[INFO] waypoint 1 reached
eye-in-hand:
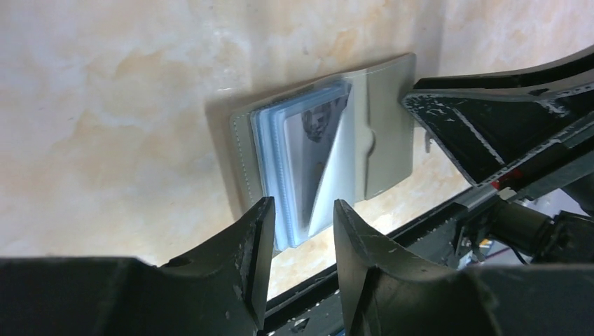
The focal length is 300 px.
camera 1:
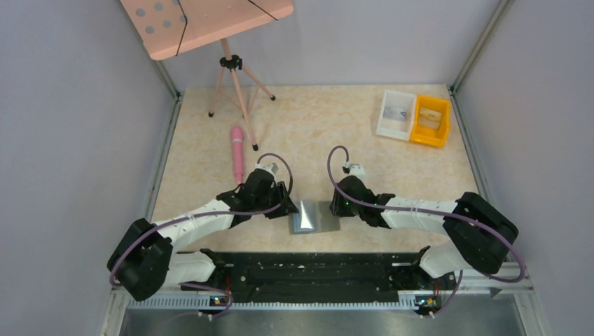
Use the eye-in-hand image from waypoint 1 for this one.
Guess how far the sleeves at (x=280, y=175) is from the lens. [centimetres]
17.9
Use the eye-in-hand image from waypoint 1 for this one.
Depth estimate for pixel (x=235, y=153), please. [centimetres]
16.9
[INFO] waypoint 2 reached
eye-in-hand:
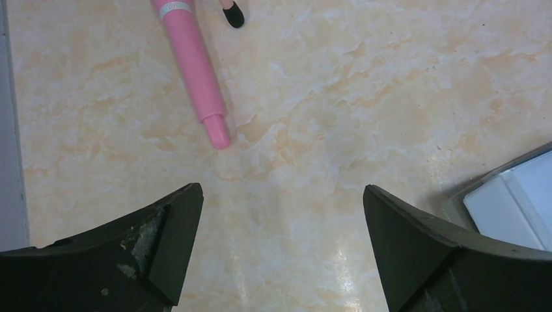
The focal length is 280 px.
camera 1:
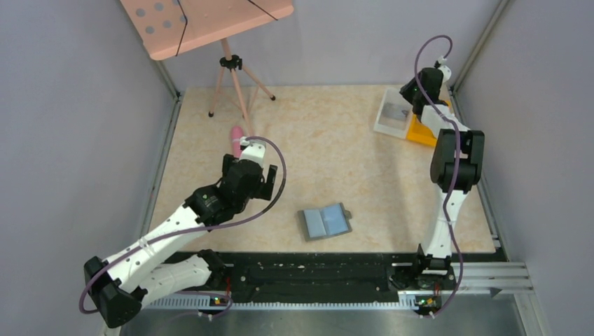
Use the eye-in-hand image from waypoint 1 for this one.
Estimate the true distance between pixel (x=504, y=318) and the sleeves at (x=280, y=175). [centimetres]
15.3
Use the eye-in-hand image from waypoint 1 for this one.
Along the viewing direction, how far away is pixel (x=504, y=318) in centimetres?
2.9
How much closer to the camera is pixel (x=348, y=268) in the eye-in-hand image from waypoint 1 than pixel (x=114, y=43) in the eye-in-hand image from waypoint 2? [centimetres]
27.7
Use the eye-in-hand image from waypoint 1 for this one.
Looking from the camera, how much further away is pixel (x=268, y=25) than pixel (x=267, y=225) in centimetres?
3.2
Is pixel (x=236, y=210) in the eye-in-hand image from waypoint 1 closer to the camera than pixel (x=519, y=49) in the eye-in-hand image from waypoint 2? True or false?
true
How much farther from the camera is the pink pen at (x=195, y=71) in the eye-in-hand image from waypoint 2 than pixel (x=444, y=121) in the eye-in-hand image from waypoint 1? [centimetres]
10.9
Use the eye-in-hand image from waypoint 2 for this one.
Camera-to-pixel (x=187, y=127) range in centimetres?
34.5
